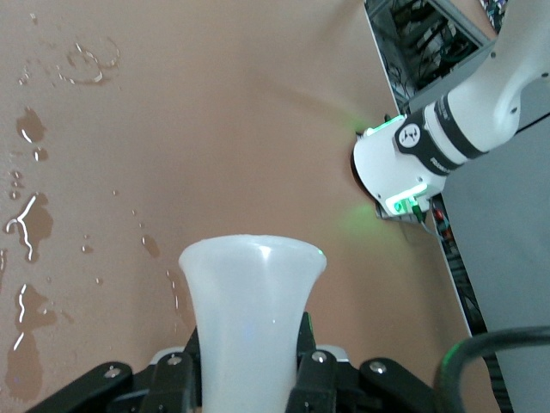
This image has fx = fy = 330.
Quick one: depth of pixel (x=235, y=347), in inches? 4.8 inches
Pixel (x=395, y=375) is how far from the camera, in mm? 103 millimeters
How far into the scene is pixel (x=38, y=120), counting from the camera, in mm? 327 millimeters
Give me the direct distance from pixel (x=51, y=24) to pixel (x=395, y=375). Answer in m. 0.477 meters
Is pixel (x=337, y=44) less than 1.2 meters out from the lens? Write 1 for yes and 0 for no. 1
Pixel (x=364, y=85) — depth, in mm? 787 millimeters
